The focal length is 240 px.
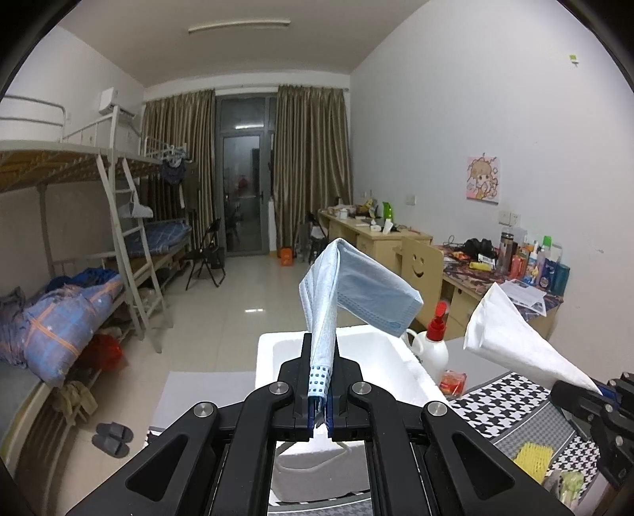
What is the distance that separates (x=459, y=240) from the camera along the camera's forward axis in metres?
1.546

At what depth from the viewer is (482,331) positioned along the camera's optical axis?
0.097 m

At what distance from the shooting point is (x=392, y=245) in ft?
5.803

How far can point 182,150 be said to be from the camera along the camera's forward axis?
2.651m

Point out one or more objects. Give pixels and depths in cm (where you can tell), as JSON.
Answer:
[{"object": "small greenish packet", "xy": [569, 484]}, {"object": "blue surgical mask", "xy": [357, 292], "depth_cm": 15.2}]

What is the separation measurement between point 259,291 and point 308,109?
2.736 m

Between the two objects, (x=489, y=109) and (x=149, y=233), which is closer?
(x=489, y=109)

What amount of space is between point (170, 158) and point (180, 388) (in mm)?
2667

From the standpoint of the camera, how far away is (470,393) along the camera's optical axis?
1.180 feet

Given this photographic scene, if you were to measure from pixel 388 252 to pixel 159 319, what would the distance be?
207.3cm

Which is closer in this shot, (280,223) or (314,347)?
(314,347)

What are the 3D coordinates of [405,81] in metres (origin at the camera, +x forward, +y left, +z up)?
(1.740, -0.861, 1.945)

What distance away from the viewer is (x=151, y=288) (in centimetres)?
190.6

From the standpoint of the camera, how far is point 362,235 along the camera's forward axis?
195.6 centimetres

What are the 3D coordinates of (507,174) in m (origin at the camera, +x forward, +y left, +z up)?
(1.021, -1.104, 0.601)

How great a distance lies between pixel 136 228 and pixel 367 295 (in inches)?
73.47

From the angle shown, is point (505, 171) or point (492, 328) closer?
point (492, 328)

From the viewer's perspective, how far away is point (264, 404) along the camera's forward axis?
67 mm
